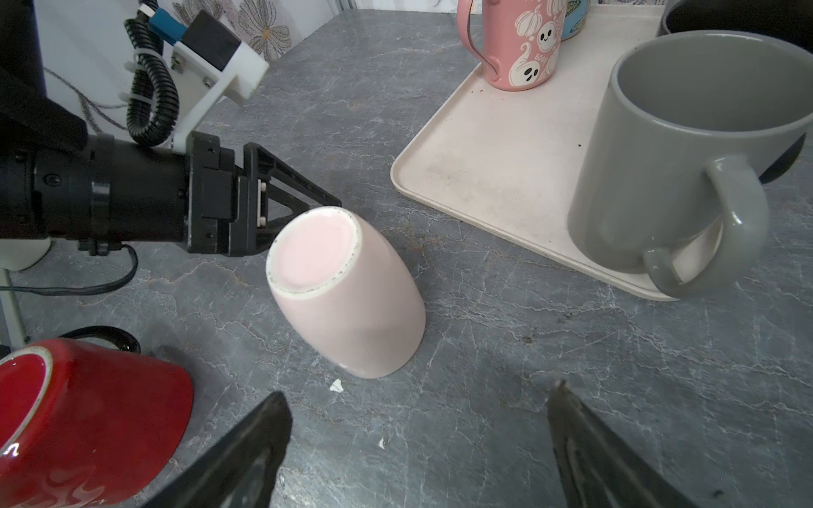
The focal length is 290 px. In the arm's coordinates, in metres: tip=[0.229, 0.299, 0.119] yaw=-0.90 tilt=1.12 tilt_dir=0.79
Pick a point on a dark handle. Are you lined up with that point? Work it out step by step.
Dark handle: at (111, 334)
Going straight down, the gripper lands at: (455, 438)
Offset right in the picture ~ -0.282 m
Offset up in the picture ~ 0.073 m
Picture right, in the arm's axes = (cos(yaw), sin(yaw)) = (cos(-0.90), sin(-0.90)) = (0.622, -0.783)
Picture up, in the arm's axes = (-sin(yaw), cos(yaw)) = (0.783, 0.622)
Move = offset right * picture right + offset up * picture up = -0.282 * (0.622, -0.783) + 0.073 * (0.783, 0.622) = (-0.118, 0.266) m
Target = tip + move = (0.229, 0.299) + (-0.118, 0.266) = (0.111, 0.565) m
Length of the move = sqrt((-0.118)**2 + 0.266**2) = 0.291 m
Lined up (within 0.02 m)? 0.291 >= 0.02, so no
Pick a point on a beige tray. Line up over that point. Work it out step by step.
Beige tray: at (489, 163)
Going straight down, the gripper lands at: (455, 438)
Offset right in the picture ~ 0.054 m
Offset up in the picture ~ 0.220 m
Picture right, in the arm's axes = (cos(yaw), sin(yaw)) = (cos(-0.90), sin(-0.90)) = (0.622, -0.783)
Picture up, in the arm's axes = (-sin(yaw), cos(yaw)) = (0.783, 0.622)
Move = offset right * picture right + offset up * picture up = 0.054 * (0.622, -0.783) + 0.220 * (0.783, 0.622) = (0.206, 0.095) m
Target = tip + move = (0.229, 0.299) + (0.206, 0.095) = (0.435, 0.394) m
Length of the move = sqrt(0.206**2 + 0.095**2) = 0.227 m
Lined up to begin with (within 0.02 m)? 0.227 >= 0.02, so no
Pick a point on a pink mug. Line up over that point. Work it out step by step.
Pink mug: at (523, 25)
Going straight down, the gripper lands at: (455, 438)
Offset right in the picture ~ 0.105 m
Offset up in the picture ~ 0.319 m
Picture right, in the arm's axes = (cos(yaw), sin(yaw)) = (cos(-0.90), sin(-0.90)) = (0.622, -0.783)
Picture up, in the arm's axes = (-sin(yaw), cos(yaw)) = (0.783, 0.622)
Move = offset right * picture right + offset up * picture up = 0.105 * (0.622, -0.783) + 0.319 * (0.783, 0.622) = (0.315, 0.116) m
Target = tip + move = (0.229, 0.299) + (0.315, 0.116) = (0.544, 0.415) m
Length of the move = sqrt(0.315**2 + 0.116**2) = 0.336 m
Lined up to begin with (within 0.02 m)? 0.336 >= 0.02, so no
